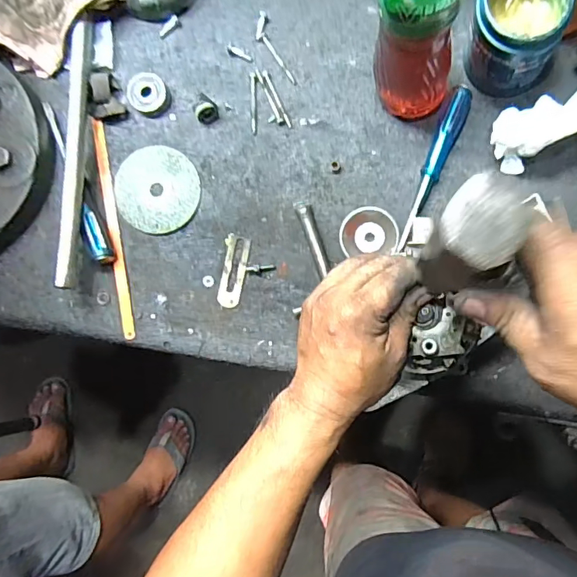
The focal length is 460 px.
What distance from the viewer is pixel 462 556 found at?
1.224ft

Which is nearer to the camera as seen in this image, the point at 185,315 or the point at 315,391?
the point at 315,391

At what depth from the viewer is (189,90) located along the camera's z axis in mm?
598

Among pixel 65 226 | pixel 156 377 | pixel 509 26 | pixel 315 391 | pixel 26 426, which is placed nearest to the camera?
pixel 315 391

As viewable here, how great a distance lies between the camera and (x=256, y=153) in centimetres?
57.2

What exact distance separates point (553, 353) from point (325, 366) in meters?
0.169

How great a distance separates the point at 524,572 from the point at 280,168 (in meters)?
0.479

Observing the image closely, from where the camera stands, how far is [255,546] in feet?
1.067

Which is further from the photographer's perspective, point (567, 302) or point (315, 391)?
point (315, 391)

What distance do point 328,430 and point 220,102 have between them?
1.379 ft

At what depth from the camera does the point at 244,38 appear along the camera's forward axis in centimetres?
59.7

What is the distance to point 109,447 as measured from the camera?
1.407m

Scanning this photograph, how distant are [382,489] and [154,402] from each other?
90.1 centimetres

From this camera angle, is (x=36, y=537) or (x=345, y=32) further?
(x=36, y=537)

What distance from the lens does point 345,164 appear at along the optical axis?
54.7 cm

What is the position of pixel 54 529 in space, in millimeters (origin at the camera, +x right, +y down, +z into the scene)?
(-427, 457, 915)

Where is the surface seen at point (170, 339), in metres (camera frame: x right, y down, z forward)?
(-0.133, 0.064, 0.570)

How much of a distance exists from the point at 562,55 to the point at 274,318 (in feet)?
1.472

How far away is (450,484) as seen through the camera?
3.608 feet

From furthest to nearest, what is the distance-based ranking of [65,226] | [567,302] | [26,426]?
[26,426], [65,226], [567,302]

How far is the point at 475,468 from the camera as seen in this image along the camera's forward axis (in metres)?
1.043

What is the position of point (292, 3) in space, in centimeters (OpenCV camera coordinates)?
(1.2, -33.7, 58.8)

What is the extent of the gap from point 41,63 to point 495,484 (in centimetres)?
111.6
